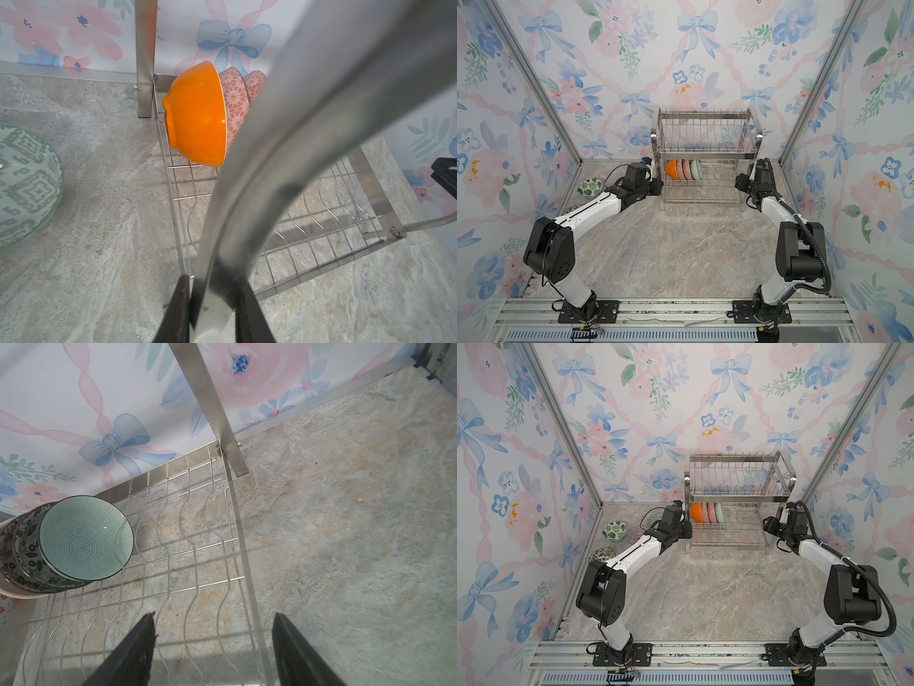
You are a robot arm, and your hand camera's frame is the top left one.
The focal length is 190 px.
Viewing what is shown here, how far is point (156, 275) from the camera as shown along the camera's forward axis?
22.8cm

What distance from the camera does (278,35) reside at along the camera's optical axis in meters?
0.388

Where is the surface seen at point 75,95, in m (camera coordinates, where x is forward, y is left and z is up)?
(0.275, 0.229, 0.105)

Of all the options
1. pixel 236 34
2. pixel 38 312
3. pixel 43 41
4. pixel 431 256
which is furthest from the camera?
pixel 431 256

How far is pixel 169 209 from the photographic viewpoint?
26.5 cm

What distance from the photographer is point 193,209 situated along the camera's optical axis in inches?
10.93

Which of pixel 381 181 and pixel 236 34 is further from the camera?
pixel 381 181

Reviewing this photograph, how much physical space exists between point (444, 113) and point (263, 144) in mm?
725

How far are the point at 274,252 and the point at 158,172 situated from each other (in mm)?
212

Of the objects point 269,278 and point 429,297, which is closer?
point 269,278

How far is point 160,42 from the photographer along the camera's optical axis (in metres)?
0.324

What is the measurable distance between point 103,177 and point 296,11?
414 millimetres

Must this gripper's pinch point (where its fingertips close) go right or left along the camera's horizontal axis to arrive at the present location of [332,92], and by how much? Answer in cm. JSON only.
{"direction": "right", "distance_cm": 2.8}

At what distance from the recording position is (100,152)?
0.258 m

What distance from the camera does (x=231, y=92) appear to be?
0.204 meters

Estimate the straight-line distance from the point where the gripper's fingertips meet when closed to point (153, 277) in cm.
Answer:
17.2

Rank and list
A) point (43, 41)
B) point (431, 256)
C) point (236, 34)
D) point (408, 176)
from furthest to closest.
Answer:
1. point (408, 176)
2. point (431, 256)
3. point (236, 34)
4. point (43, 41)

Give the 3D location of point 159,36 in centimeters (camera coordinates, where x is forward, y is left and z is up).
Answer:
(31.5, 11.6, 20.8)

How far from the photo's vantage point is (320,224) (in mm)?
363

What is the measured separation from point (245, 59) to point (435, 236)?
0.588m

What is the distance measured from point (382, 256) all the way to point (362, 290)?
96 mm

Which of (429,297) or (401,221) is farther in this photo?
(401,221)

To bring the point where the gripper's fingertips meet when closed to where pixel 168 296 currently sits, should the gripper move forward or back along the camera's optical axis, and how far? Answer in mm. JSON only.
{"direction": "forward", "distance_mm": 132}

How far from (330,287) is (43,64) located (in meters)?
0.568

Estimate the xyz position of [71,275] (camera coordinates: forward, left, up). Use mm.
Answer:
(196, 171, -105)

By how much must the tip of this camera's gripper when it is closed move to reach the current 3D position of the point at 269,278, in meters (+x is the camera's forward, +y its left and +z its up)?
(0.190, -0.066, -0.094)

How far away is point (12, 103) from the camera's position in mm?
238
